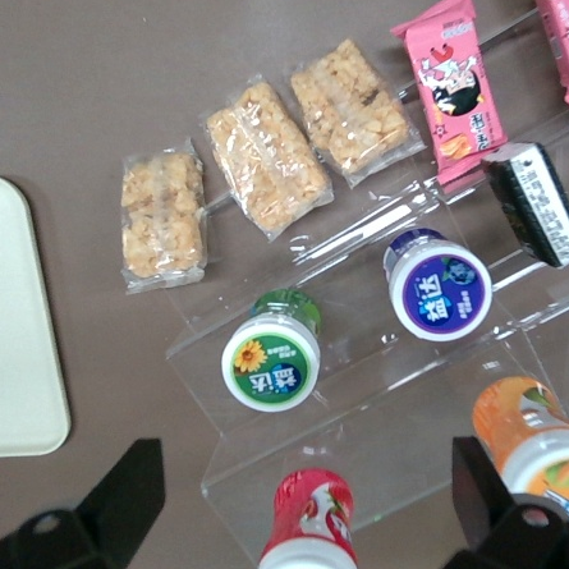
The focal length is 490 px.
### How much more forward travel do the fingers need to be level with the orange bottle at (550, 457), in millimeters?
approx. 65 mm

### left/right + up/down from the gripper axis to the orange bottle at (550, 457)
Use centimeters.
right by 10.4 cm and down by 4.0 cm

